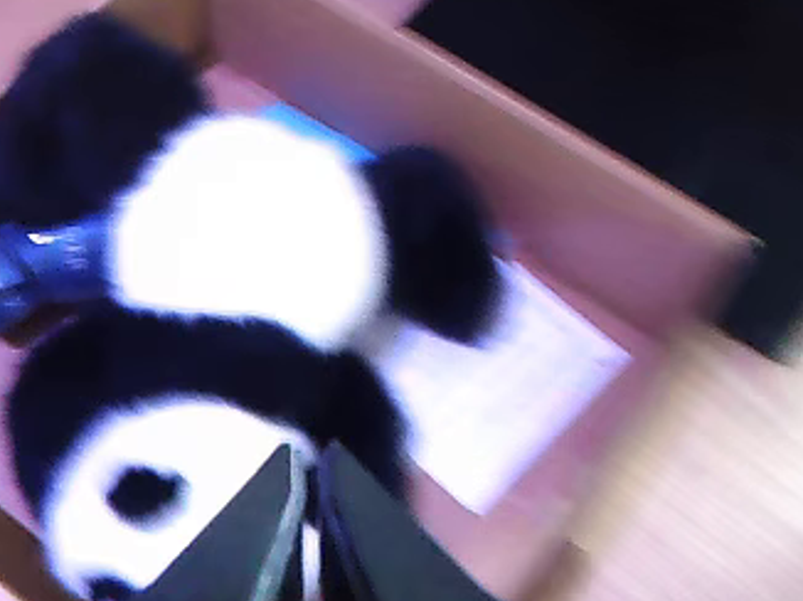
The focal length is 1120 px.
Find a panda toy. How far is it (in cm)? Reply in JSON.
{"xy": [222, 250], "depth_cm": 30.4}
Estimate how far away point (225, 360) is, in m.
0.30
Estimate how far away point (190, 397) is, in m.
0.29
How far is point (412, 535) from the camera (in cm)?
10.5
